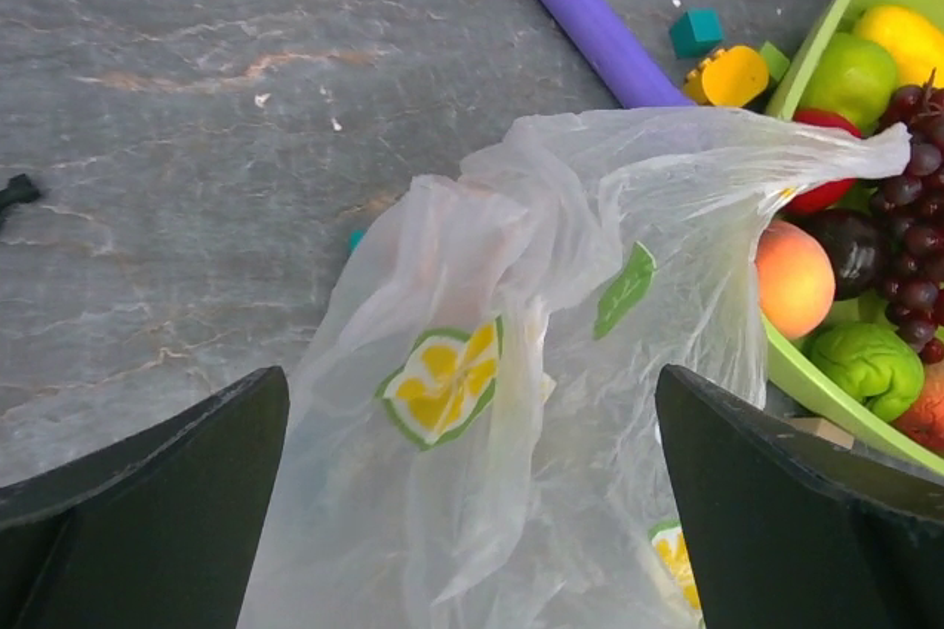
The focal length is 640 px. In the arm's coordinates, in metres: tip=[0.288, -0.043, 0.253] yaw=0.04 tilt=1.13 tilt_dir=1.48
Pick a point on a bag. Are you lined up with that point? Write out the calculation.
Bag: at (550, 275)
Spot straight below the gripper: (368, 427)
Offset right in the picture ~ 0.054 m
Offset up in the picture ~ 0.054 m
Picture right, in the arm's axes = (cos(yaw), sin(yaw)) = (cos(0.04), sin(0.04)) = (0.999, 0.040)
Picture up, in the arm's axes = (-sin(yaw), cos(yaw)) = (-0.040, 0.999)
Move = offset right * picture right + offset up * picture up = 0.054 * (0.999, 0.040) + 0.054 * (-0.040, 0.999) = (0.052, 0.056) m
Target = tip + move = (0.288, -0.043) + (0.052, 0.056) = (0.340, 0.013) m
Length of the move = sqrt(0.052**2 + 0.056**2) = 0.076 m
Lined up (within 0.02 m)? 0.076 >= 0.02, so no
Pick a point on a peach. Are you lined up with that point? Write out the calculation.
Peach: at (795, 267)
Spot straight below the gripper: (368, 427)
Offset right in the picture ~ 0.244 m
Offset up in the picture ~ 0.092 m
Picture right, in the arm's axes = (cos(yaw), sin(yaw)) = (cos(0.04), sin(0.04)) = (0.999, 0.040)
Picture up, in the arm's axes = (-sin(yaw), cos(yaw)) = (-0.040, 0.999)
Move = offset right * picture right + offset up * picture up = 0.244 * (0.999, 0.040) + 0.092 * (-0.040, 0.999) = (0.240, 0.102) m
Target = tip + move = (0.288, -0.043) + (0.240, 0.102) = (0.528, 0.059) m
Length of the move = sqrt(0.240**2 + 0.102**2) = 0.261 m
Lined up (within 0.02 m)? 0.261 >= 0.02, so no
